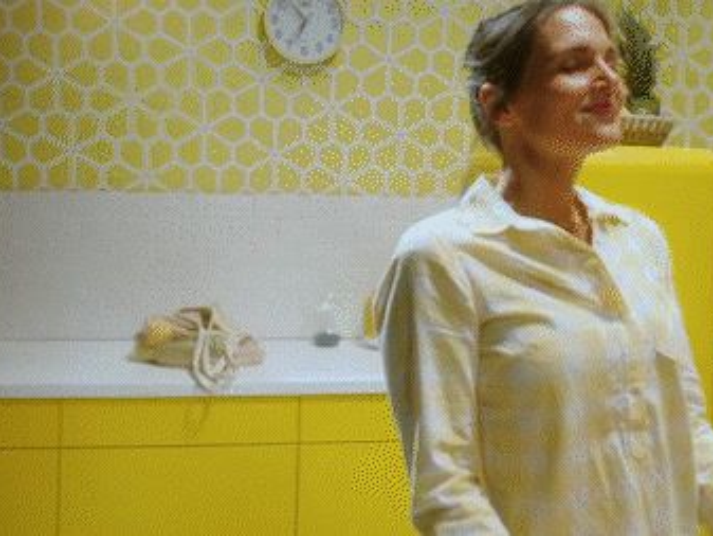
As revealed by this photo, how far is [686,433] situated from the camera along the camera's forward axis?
1374 millimetres

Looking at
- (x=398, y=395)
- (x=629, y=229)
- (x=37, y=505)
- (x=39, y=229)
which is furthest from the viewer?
(x=39, y=229)

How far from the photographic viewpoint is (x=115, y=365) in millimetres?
3164

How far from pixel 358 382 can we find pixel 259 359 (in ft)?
1.06

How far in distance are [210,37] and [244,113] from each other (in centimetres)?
24

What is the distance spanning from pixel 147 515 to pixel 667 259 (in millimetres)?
1822

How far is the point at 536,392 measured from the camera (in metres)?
1.24

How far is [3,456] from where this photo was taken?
2.89 meters

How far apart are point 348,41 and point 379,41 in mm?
97

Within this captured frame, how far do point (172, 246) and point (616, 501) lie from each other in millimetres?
2477

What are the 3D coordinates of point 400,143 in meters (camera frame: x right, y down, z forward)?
(0.14, -0.38, 3.71)

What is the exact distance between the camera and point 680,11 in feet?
12.7

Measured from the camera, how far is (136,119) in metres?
3.56

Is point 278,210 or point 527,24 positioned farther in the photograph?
point 278,210

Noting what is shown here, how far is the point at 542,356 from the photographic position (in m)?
1.23

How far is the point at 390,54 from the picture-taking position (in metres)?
3.68

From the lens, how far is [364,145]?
369cm

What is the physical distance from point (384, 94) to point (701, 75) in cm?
105

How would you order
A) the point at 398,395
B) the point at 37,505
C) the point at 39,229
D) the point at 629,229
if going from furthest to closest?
the point at 39,229, the point at 37,505, the point at 629,229, the point at 398,395

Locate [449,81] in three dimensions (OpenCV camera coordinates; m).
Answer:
(0.29, -0.57, 3.73)

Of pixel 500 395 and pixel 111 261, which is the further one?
pixel 111 261

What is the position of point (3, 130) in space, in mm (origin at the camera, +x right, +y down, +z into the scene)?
(-1003, -391, 3509)

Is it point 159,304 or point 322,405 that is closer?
point 322,405
